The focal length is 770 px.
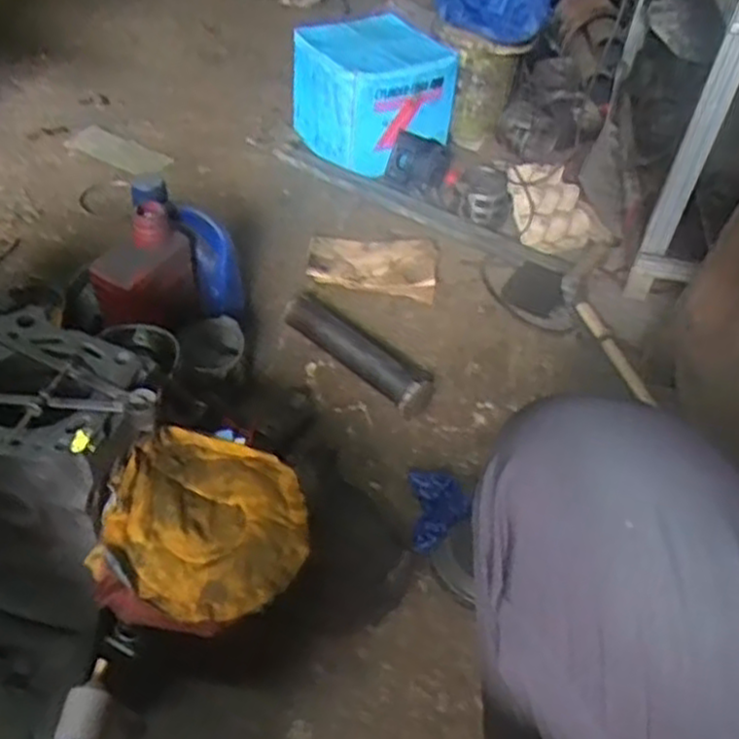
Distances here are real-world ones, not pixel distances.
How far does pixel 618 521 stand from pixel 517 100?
1.353 metres

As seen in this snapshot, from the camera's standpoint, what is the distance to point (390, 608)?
77.2 centimetres

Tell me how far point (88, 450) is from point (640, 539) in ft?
1.274

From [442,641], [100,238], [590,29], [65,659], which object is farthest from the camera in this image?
[590,29]

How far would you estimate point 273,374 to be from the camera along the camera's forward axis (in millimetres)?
1019

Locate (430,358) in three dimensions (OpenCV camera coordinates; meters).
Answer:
(0.082, -0.015, 1.044)

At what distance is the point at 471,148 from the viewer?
1484 millimetres

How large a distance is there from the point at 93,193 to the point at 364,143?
451 millimetres

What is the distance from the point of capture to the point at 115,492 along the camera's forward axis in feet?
1.963

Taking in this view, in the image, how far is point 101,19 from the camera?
176.5 cm

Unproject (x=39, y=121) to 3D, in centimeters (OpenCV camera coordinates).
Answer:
(-59.9, -45.1, 139.8)

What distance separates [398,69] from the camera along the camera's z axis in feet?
4.167

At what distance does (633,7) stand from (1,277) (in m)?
1.291

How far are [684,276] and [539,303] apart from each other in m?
0.208

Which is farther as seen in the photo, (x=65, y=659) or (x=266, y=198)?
(x=266, y=198)

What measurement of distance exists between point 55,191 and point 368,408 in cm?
67.0

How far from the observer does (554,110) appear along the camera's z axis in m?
1.534

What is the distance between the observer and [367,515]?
2.760ft

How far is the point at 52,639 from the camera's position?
0.650 m

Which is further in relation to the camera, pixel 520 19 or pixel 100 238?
pixel 520 19

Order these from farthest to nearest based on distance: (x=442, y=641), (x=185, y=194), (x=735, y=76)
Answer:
(x=185, y=194) > (x=735, y=76) > (x=442, y=641)

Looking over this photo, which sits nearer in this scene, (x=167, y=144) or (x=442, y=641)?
(x=442, y=641)

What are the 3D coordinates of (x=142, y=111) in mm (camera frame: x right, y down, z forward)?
(-439, -499, 1489)
